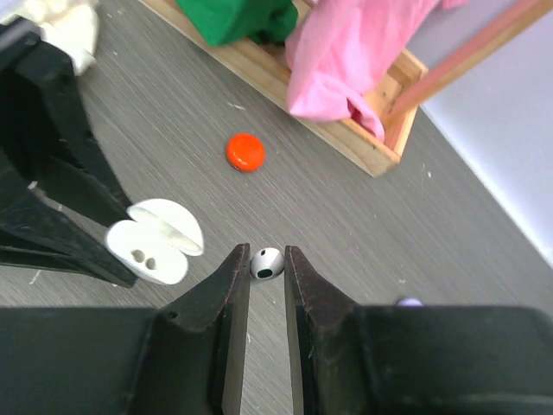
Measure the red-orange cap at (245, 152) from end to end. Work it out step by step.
Physical size ≈ 5.0 cm
Endpoints: (245, 133), (245, 171)
Size in the image = 171 - 133 = 38 px
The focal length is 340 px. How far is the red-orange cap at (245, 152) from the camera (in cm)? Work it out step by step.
Depth = focal length × physical size / size in the image = 340 × 5.0 / 38 = 44.7 cm
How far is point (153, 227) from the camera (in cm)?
18.9
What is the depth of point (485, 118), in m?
0.606
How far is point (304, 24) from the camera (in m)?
0.358
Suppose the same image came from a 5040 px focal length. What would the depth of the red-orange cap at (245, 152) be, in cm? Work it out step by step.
Depth = focal length × physical size / size in the image = 5040 × 5.0 / 38 = 663.2 cm
